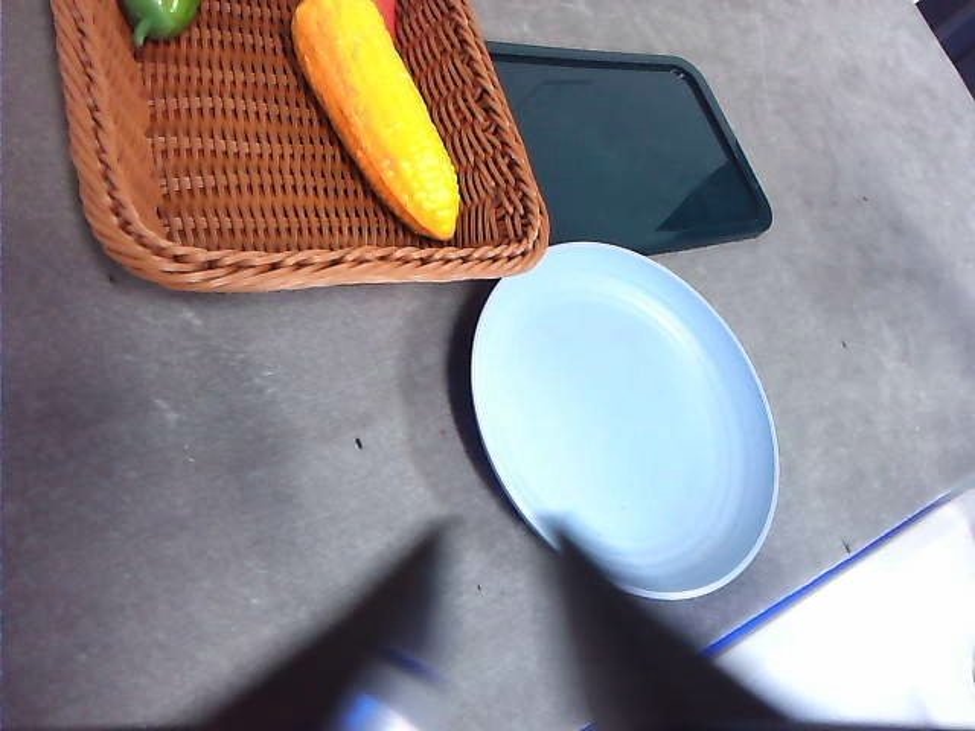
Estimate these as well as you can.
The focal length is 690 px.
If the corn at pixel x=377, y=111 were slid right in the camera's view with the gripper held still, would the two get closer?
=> Yes.
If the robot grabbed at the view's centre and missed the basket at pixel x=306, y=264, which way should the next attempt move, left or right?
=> Left.
